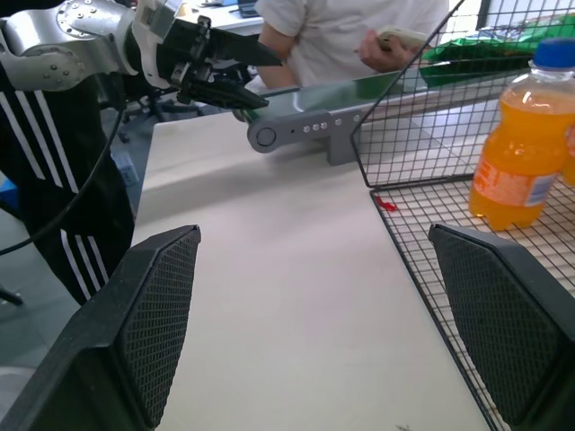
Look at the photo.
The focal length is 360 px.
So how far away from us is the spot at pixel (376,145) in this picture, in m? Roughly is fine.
0.46 meters
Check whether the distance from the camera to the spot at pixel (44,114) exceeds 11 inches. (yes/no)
yes
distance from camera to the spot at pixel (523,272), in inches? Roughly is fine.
3 inches
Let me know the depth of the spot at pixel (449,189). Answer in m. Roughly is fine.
0.38 meters
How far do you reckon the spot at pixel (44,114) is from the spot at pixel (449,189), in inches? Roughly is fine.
28 inches
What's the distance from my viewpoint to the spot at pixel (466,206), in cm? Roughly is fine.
35 centimeters
